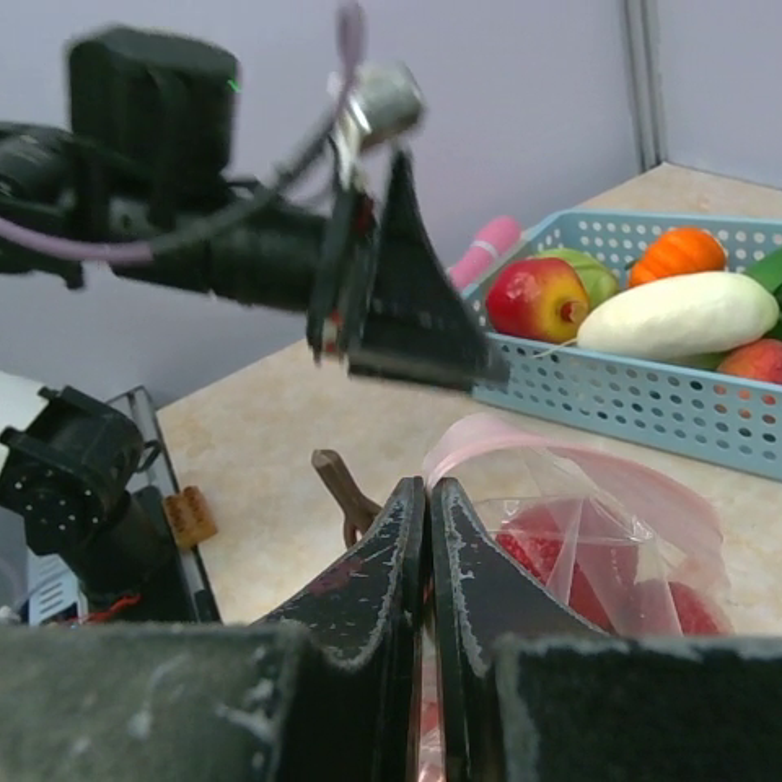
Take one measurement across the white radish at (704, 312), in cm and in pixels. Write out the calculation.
Real size ≈ 12.7 cm
Opposite edges: (577, 336), (774, 300)
Apparent size = sqrt((774 - 577)^2 + (336 - 300)^2) = 200 px
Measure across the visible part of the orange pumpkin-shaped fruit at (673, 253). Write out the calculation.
Real size ≈ 6.3 cm
Opposite edges: (640, 260), (720, 245)
Apparent size = sqrt((720 - 640)^2 + (260 - 245)^2) = 81 px
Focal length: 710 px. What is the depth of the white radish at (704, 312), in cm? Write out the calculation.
Distance from the camera = focal length * real size / apparent size = 710 * 12.7 / 200 = 45.1 cm
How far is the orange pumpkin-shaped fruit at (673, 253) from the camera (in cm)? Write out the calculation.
Distance from the camera = focal length * real size / apparent size = 710 * 6.3 / 81 = 55.2 cm
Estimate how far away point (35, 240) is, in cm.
31.8
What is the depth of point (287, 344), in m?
0.853
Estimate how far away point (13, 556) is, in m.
0.600
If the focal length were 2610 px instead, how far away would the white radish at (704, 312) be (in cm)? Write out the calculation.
Distance from the camera = focal length * real size / apparent size = 2610 * 12.7 / 200 = 165.7 cm
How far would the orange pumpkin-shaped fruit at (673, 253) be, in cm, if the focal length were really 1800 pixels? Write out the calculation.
Distance from the camera = focal length * real size / apparent size = 1800 * 6.3 / 81 = 140.0 cm
